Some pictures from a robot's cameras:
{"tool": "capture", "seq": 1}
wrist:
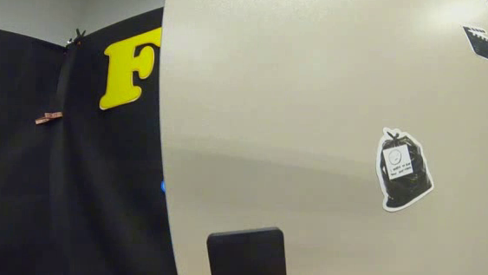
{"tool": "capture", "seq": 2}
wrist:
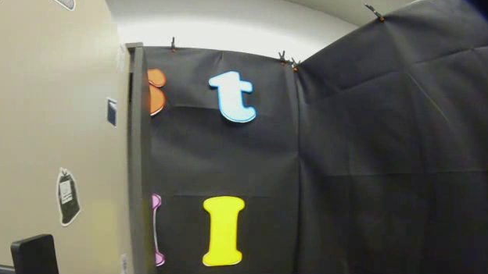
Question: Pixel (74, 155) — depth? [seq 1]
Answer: The depth of pixel (74, 155) is 86.5 cm.

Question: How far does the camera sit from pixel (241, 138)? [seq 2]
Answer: In camera coordinates, pixel (241, 138) has a depth of 97.6 cm.

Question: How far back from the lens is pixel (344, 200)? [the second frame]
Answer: Looking through the camera, pixel (344, 200) is about 86.3 cm away.

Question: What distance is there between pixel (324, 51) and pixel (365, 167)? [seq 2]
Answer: Measured point to point, pixel (324, 51) and pixel (365, 167) are 60.8 cm apart.

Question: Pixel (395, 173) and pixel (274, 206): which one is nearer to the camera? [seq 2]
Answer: Pixel (395, 173) and pixel (274, 206) differ in depth, and the closer of them is pixel (395, 173).

